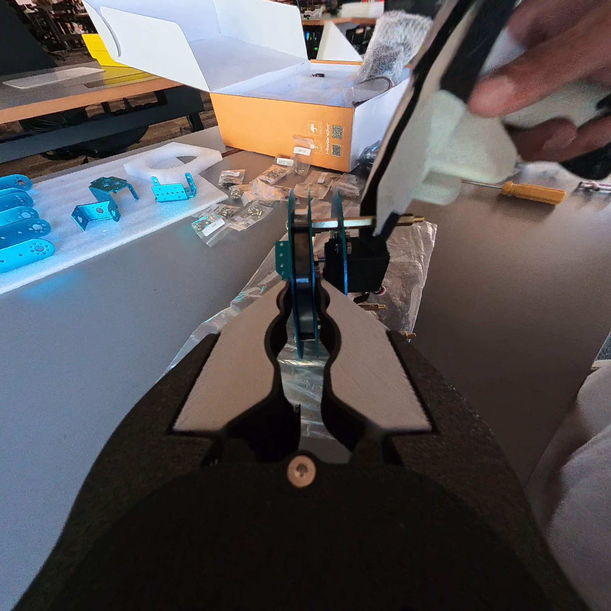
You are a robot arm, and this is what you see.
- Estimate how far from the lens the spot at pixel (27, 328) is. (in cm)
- 24.8 centimeters.
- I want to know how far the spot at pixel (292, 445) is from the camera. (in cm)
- I'd say 17.4 centimeters.
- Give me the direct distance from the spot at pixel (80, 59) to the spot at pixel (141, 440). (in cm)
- Straight line: 638.4 centimeters.
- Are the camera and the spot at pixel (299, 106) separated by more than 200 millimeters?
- yes
